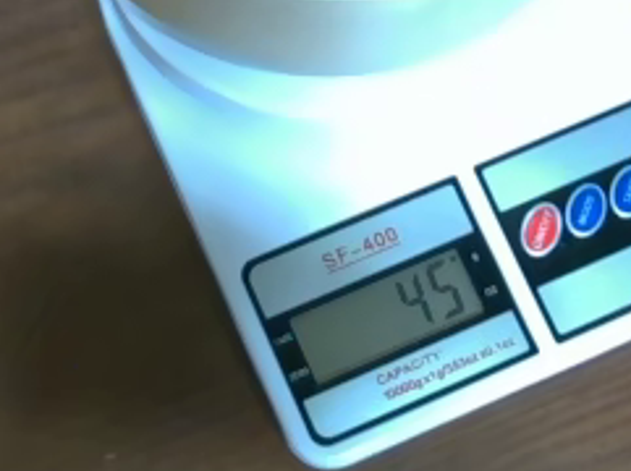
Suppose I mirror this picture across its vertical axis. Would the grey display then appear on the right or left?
left
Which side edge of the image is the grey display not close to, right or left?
left
